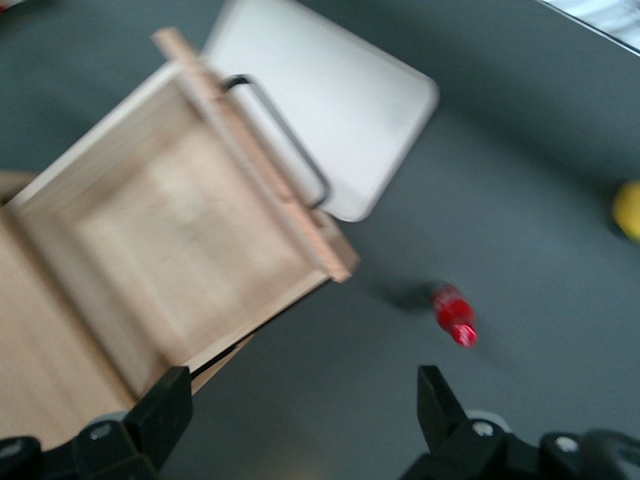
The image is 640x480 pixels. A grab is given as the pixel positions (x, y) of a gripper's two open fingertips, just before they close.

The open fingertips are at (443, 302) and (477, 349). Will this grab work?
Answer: Yes

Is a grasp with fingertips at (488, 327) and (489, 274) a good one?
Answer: No

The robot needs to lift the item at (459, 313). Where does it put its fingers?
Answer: [[439, 334], [477, 316]]

